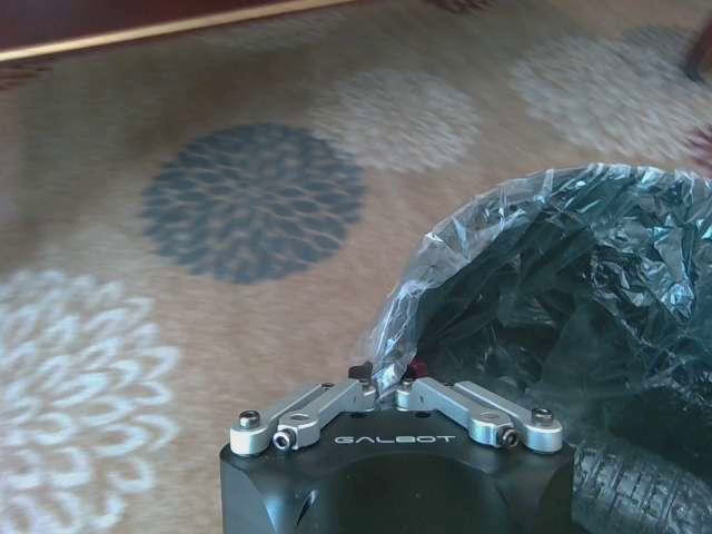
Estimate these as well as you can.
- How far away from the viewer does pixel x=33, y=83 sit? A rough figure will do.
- Approximately 90 centimeters.
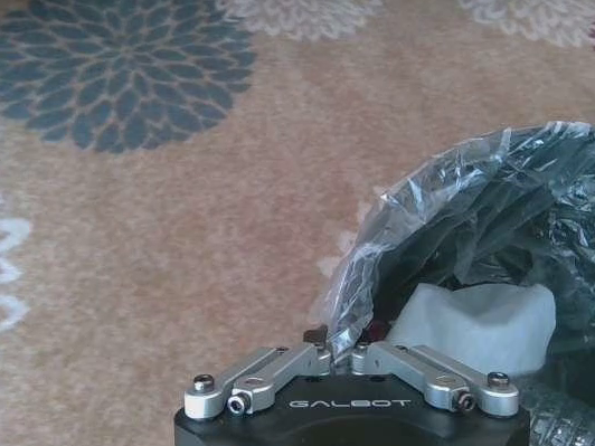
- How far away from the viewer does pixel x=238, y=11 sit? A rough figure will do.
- Approximately 74 centimeters.
